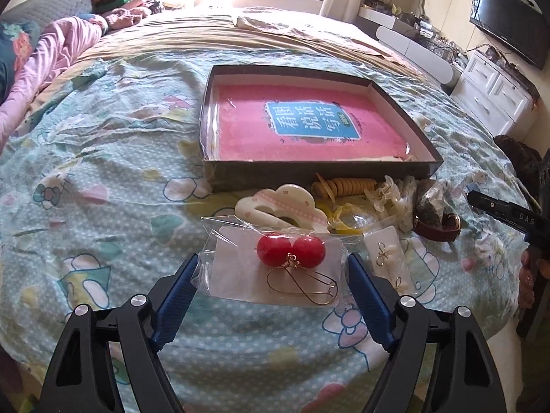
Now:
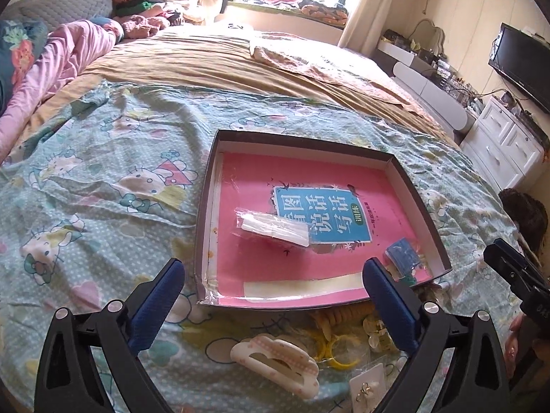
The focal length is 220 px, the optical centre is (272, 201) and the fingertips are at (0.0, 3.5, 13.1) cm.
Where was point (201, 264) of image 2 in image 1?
[205, 148]
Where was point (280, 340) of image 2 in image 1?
[284, 187]
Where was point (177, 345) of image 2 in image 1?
[182, 217]
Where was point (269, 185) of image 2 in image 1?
[261, 102]
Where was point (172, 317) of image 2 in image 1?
[178, 196]
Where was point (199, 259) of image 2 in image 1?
[203, 145]
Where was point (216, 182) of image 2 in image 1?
[215, 102]
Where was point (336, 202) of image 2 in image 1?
[323, 111]
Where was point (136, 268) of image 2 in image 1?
[145, 165]
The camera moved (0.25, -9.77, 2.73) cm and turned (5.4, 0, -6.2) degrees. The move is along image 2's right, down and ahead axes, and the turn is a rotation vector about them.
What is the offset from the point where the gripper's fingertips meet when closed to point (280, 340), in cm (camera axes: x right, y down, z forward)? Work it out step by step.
Same point in image 1: (284, 187)
Lens distortion: too large to triangulate
Depth by eye ≈ 13.9 cm
Right of the camera ≈ 0.6 cm
Down from the camera ≈ 10.3 cm
Offset = (right, down, depth) − fingertips = (0.6, 10.3, 13.9) − (0.0, 3.5, 13.1) = (0.6, 6.8, 0.8) cm
If I closed now, would that point be between the fingertips? no
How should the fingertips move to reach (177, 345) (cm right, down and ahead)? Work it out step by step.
Same point in image 1: (182, 217)
Lens distortion: too large to triangulate
Depth by eye ≈ 14.2 cm
Right of the camera ≈ -7.9 cm
Down from the camera ≈ 12.0 cm
Offset = (right, down, depth) − fingertips = (-7.9, 12.0, 14.2) − (0.0, 3.5, 13.1) = (-7.9, 8.5, 1.1) cm
If I closed now, would that point be between the fingertips? no
